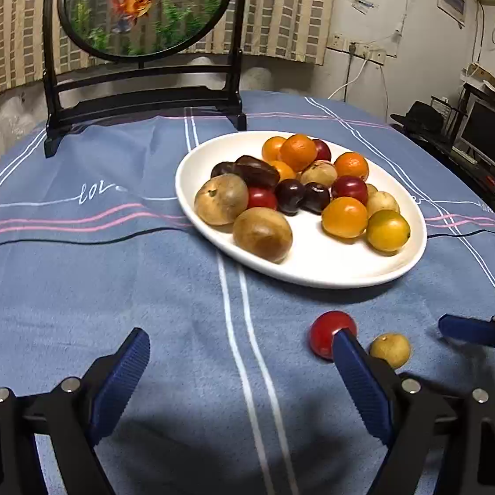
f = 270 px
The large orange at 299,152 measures 3.6cm across.
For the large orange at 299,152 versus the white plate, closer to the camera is the white plate.
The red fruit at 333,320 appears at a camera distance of 15.4cm.
